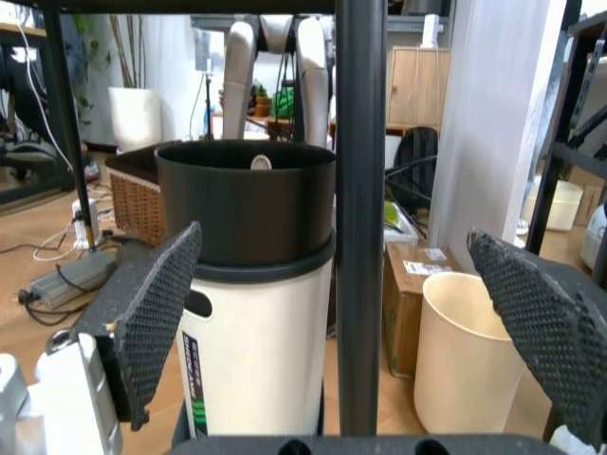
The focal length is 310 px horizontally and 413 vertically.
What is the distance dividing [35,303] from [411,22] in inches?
90.81

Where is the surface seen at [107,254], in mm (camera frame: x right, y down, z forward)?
(-761, 78, 1204)

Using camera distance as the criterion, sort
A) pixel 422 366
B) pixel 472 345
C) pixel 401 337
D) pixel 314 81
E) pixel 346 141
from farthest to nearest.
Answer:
pixel 314 81, pixel 401 337, pixel 422 366, pixel 472 345, pixel 346 141

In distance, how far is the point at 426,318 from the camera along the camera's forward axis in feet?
2.12

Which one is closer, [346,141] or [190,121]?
[346,141]

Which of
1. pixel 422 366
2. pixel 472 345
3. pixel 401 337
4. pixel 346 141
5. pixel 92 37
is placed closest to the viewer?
pixel 346 141

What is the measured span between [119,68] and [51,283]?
7.654 feet

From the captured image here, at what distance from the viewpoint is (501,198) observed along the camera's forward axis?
2.254 feet

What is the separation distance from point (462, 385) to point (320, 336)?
0.39 m

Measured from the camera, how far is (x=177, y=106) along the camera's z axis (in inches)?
110.32

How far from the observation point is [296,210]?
0.30 meters

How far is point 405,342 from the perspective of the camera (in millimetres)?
817

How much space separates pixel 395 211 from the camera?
5.685 ft

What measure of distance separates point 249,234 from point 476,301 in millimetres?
632

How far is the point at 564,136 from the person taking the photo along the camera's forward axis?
0.79 m

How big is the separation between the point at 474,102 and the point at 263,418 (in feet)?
2.79

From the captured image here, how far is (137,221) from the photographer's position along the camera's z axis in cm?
109.8

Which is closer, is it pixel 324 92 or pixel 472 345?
pixel 472 345

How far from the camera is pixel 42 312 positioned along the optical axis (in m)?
0.97

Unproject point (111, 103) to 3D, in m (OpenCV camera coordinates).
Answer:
(-1.537, -0.760, 2.478)

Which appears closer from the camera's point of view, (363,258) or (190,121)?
(363,258)

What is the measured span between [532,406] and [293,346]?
73.6cm

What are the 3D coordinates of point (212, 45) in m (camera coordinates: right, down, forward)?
(-0.592, -0.932, 2.072)
